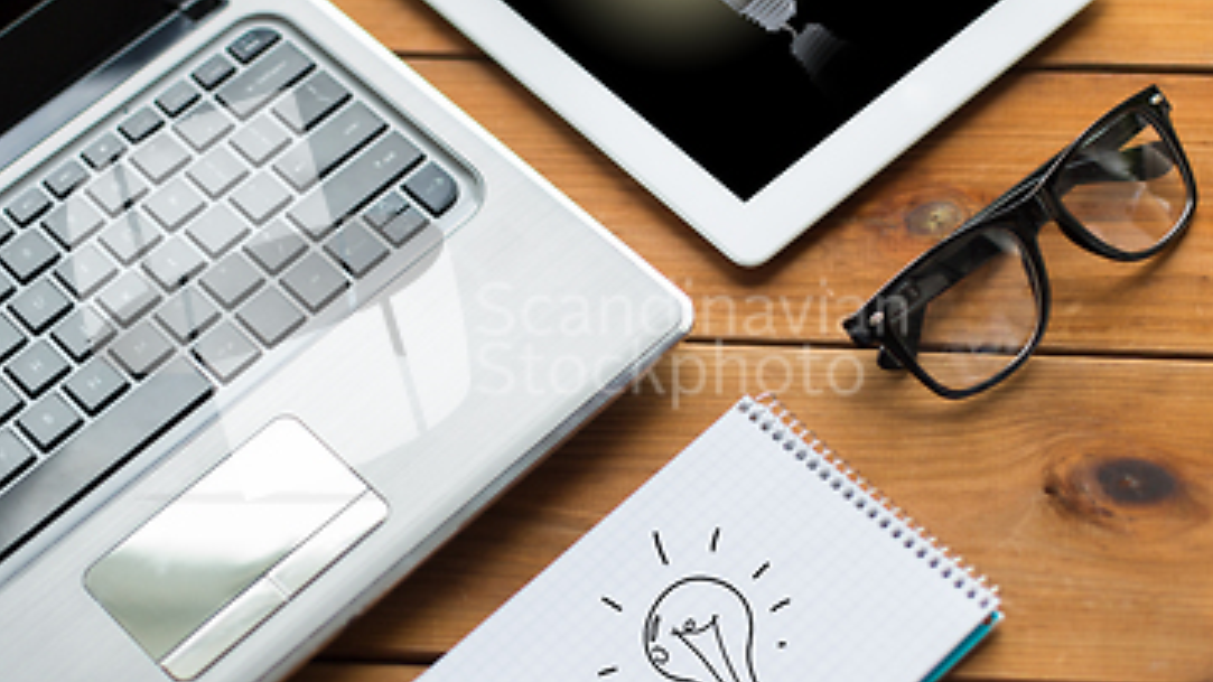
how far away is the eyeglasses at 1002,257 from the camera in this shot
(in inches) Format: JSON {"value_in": 28.2}
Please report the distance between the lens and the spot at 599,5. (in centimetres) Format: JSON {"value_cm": 76.2}
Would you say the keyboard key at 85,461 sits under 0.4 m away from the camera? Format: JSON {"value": false}
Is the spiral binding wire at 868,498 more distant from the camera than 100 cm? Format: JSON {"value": false}
